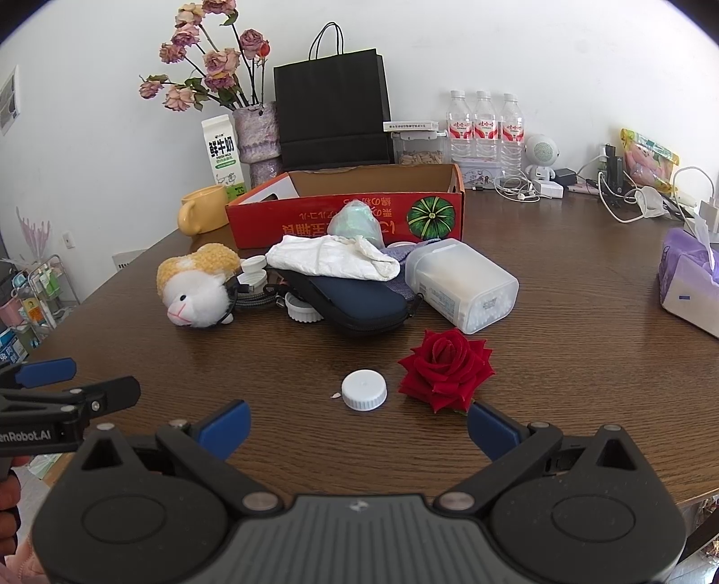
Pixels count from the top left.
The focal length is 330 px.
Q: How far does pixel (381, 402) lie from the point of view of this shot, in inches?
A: It's 8.4 in away.
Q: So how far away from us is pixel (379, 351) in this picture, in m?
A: Roughly 0.257 m from the viewpoint.
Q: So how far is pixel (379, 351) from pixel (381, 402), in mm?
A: Approximately 53 mm.
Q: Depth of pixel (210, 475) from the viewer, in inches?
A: It's roughly 2.5 in from the lens.
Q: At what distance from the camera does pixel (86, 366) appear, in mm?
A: Its depth is about 278 mm.
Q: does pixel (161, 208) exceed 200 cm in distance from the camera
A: No
